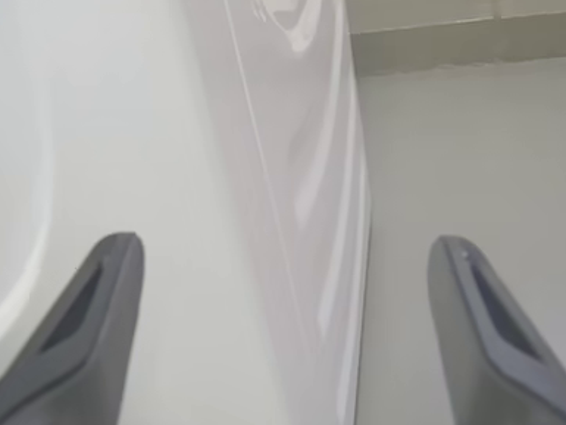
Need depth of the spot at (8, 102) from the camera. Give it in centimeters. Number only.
29.2
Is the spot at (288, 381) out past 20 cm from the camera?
Yes.
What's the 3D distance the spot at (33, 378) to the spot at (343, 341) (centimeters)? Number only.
46.9
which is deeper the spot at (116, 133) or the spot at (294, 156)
spot at (294, 156)
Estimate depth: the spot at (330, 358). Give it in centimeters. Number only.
47.3
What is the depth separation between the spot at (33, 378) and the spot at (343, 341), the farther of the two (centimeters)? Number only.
45.7
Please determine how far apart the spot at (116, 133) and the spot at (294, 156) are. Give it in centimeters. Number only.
14.1
